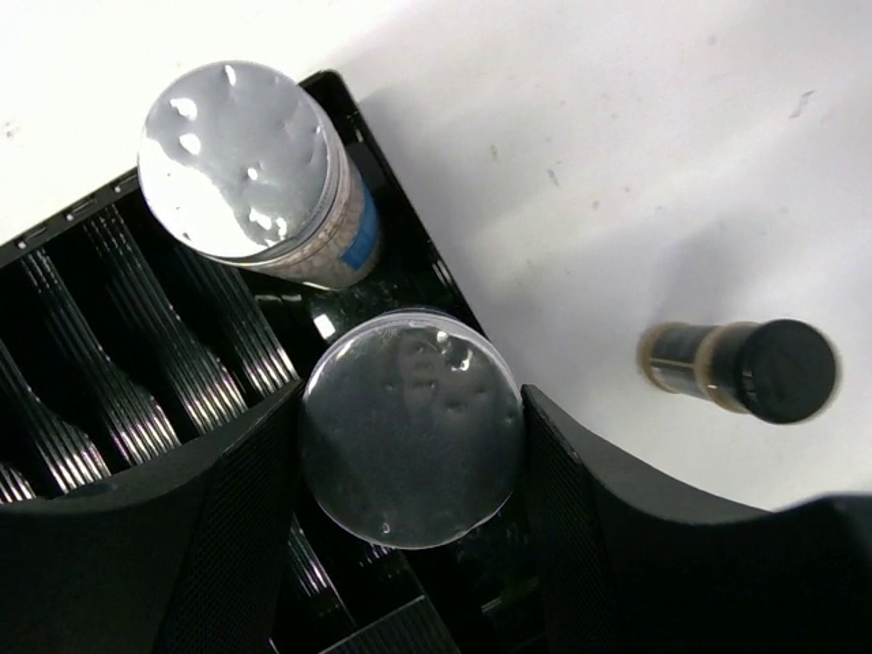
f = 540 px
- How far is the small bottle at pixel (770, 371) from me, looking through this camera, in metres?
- Around 0.197 m.
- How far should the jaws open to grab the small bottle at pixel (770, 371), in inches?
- Around 1.4 in.
